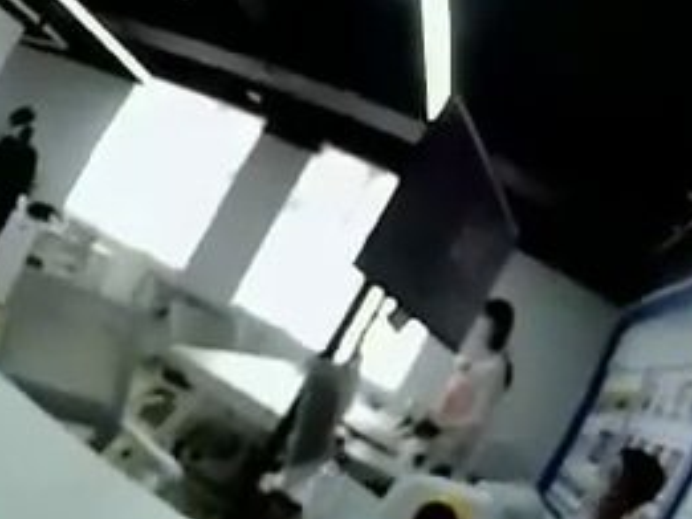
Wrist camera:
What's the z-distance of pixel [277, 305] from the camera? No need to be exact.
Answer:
Around 4.87 m.
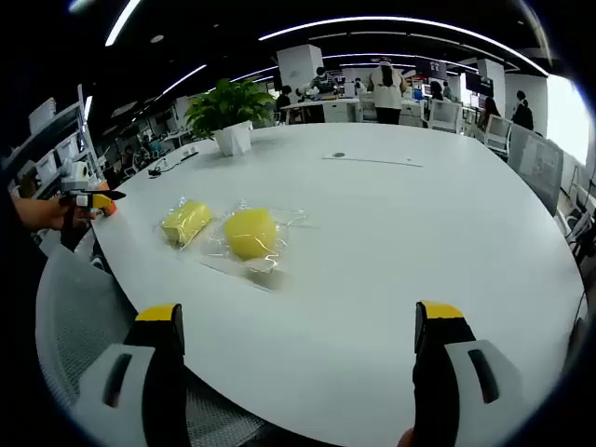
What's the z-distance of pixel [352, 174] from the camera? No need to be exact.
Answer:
Around 0.44 m.
